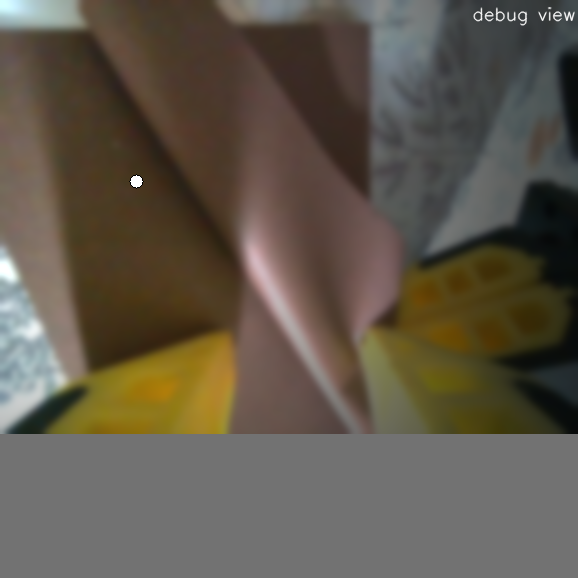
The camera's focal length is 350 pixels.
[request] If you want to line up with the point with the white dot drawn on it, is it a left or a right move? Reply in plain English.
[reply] Relative to the end effector, the point with the white dot drawn on it falls on the left.
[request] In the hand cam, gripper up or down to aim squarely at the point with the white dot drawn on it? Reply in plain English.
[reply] In this camera frame, the fingers aim at the point with the white dot drawn on it once they move up.
